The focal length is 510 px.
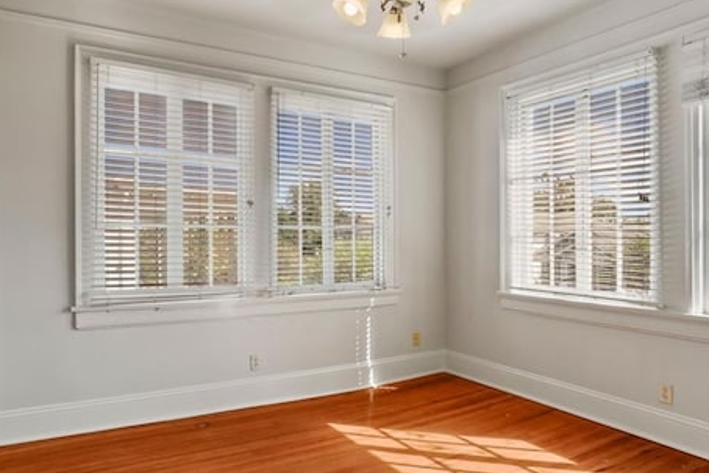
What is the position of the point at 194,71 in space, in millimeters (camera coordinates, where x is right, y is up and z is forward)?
(-1092, 1124, 3446)

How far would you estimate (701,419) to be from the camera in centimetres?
294

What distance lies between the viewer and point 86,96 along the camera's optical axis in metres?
3.10

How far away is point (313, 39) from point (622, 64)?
208cm

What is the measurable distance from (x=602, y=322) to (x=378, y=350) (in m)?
1.65

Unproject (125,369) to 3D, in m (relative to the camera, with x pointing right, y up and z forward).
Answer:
(-1.47, -0.85, 3.18)

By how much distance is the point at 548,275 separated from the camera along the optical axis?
384 centimetres

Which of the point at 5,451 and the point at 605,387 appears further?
the point at 605,387

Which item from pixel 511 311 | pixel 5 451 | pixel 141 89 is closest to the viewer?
pixel 5 451

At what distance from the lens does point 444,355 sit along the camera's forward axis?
4.62 metres

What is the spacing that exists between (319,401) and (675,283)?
2406 millimetres

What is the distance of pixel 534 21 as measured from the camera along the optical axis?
3.67 m

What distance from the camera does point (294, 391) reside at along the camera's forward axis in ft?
12.5

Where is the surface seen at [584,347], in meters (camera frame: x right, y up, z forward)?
(1.53, -0.75, 3.54)

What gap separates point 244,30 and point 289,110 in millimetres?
631

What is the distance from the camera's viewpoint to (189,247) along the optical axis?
3410 millimetres

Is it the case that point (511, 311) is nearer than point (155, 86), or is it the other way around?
point (155, 86)

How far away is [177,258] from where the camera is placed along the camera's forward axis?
11.0 ft

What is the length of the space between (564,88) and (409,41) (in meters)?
1.16

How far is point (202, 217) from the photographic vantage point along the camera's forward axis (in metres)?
3.45

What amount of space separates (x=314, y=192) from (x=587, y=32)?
2130 millimetres

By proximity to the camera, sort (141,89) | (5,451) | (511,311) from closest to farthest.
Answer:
(5,451)
(141,89)
(511,311)
